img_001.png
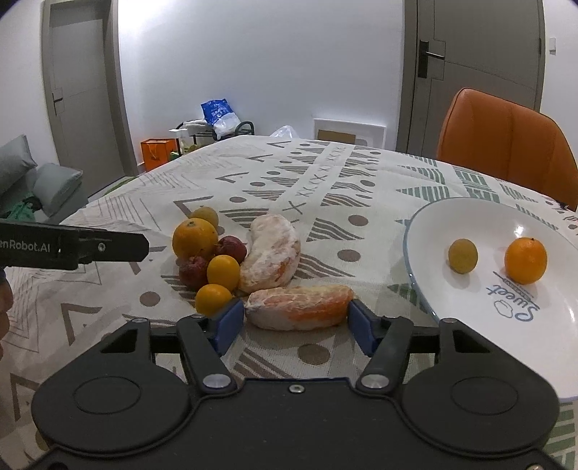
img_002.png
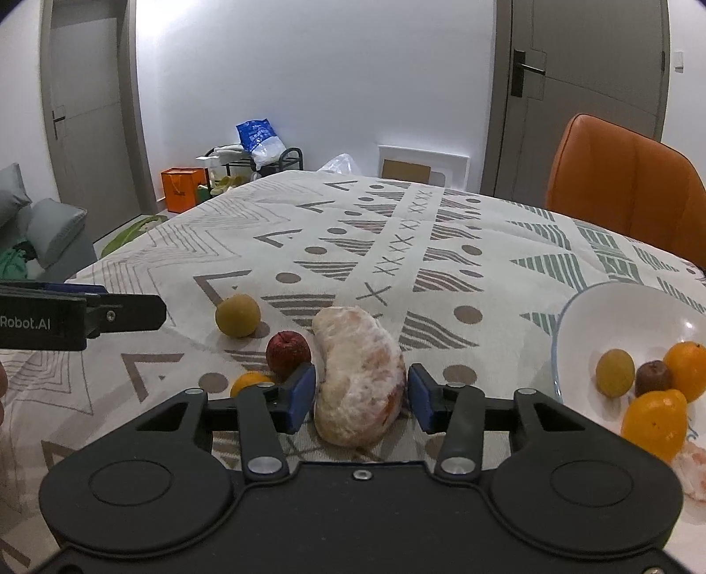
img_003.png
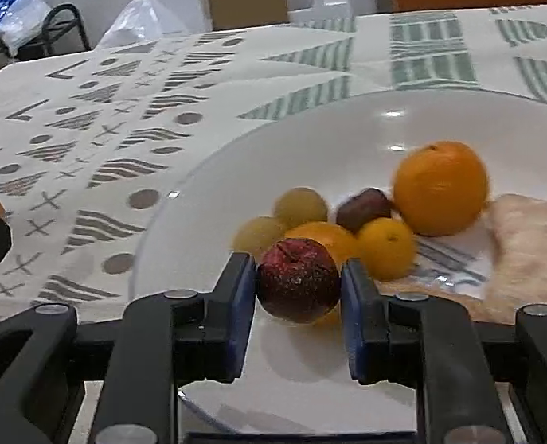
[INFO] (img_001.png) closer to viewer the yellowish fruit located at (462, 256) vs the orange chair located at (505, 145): the yellowish fruit
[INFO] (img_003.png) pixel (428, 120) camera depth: 0.280 m
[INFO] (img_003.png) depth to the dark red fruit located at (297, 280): 0.132 m
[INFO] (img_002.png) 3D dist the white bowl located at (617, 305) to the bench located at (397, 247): 0.183 m
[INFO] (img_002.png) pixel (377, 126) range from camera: 1.536 m
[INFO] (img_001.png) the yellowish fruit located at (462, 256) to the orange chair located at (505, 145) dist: 0.613 m
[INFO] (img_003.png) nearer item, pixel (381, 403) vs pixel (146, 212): pixel (381, 403)
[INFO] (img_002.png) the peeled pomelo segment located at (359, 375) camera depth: 0.130 m
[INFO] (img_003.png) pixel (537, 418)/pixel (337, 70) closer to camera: pixel (537, 418)
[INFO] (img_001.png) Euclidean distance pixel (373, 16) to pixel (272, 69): 0.759 m
